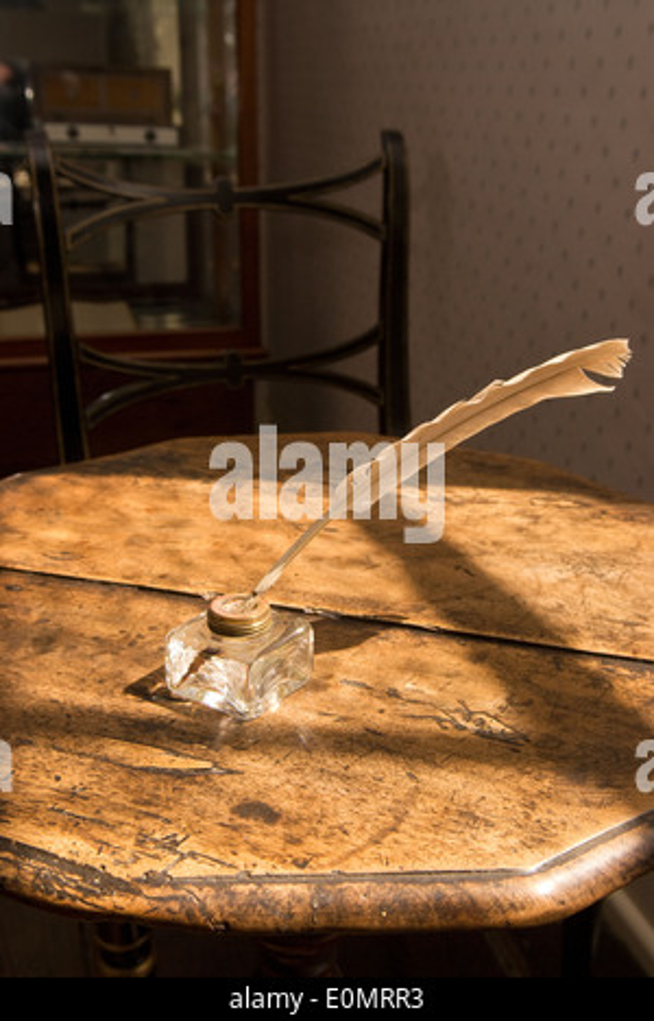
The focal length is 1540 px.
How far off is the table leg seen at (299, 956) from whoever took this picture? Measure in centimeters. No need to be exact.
108 centimeters
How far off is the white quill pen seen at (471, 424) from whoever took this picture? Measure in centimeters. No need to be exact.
85 centimeters
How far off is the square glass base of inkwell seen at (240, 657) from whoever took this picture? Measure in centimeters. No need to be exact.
82 centimeters
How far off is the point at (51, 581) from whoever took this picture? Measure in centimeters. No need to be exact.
94 centimeters
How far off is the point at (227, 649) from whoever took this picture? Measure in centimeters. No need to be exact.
83 centimeters
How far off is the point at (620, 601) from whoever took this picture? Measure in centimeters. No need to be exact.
92 centimeters
